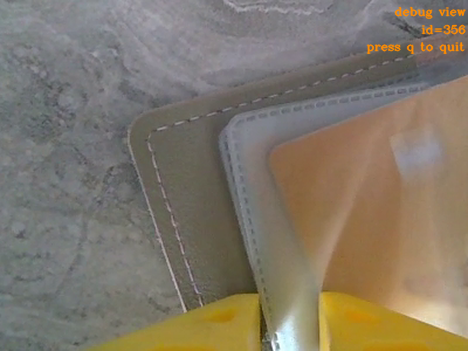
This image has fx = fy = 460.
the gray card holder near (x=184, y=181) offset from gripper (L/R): 0.8 inches left
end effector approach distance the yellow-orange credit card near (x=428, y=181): 0.6 inches
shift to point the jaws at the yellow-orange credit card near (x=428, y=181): 1.1 inches right, then 0.9 inches up
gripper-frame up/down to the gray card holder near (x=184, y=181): 1.1 inches up
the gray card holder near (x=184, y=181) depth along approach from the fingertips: 0.3 inches
